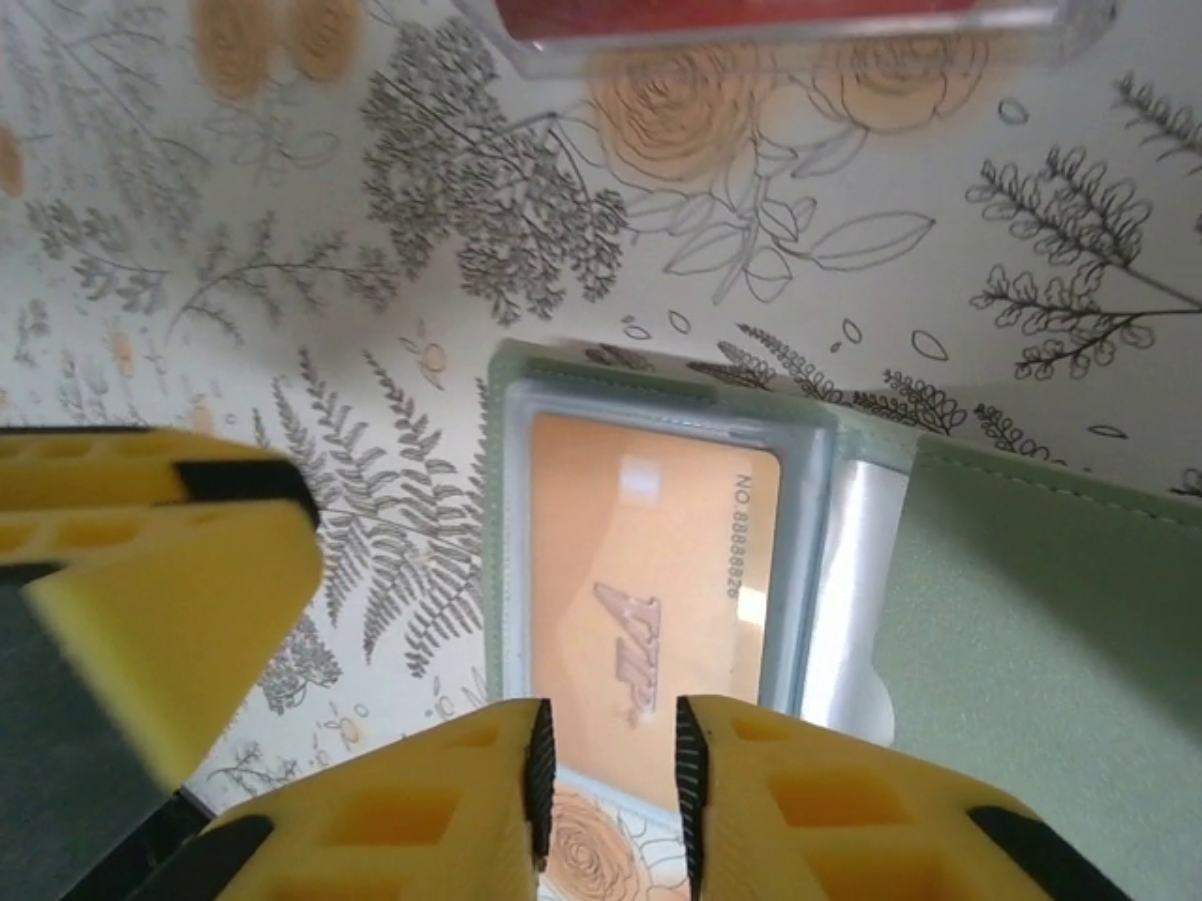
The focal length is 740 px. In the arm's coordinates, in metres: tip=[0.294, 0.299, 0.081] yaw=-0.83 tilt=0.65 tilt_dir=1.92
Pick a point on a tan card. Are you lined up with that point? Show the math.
Tan card: pixel (652, 524)
Going straight down, the gripper lands at: (781, 587)
Error right in the picture ~ -0.027 m
Error up in the picture ~ 0.009 m
Picture right, in the arm's axes = (cos(yaw), sin(yaw)) = (cos(-0.83), sin(-0.83)) = (0.675, -0.738)
Picture up, in the arm's axes = (-sin(yaw), cos(yaw)) = (0.738, 0.675)
Move = error right * picture right + error up * picture up = -0.027 * (0.675, -0.738) + 0.009 * (0.738, 0.675) = (-0.012, 0.026) m
Target = tip + move = (0.294, 0.299) + (-0.012, 0.026) = (0.282, 0.325) m
Distance to move = sqrt((-0.012)**2 + 0.026**2) = 0.029 m
Lined up (within 0.02 m)? 0.029 >= 0.02, so no
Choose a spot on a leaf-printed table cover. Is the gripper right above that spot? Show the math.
Leaf-printed table cover: pixel (286, 214)
Going straight down, the gripper lands at: (781, 587)
Error right in the picture ~ -0.154 m
Error up in the picture ~ 0.079 m
Picture right, in the arm's axes = (cos(yaw), sin(yaw)) = (cos(-0.83), sin(-0.83)) = (0.675, -0.738)
Picture up, in the arm's axes = (-sin(yaw), cos(yaw)) = (0.738, 0.675)
Move = error right * picture right + error up * picture up = -0.154 * (0.675, -0.738) + 0.079 * (0.738, 0.675) = (-0.046, 0.167) m
Target = tip + move = (0.294, 0.299) + (-0.046, 0.167) = (0.248, 0.466) m
Distance to move = sqrt((-0.046)**2 + 0.167**2) = 0.173 m
Lined up (within 0.02 m)? 0.173 >= 0.02, so no
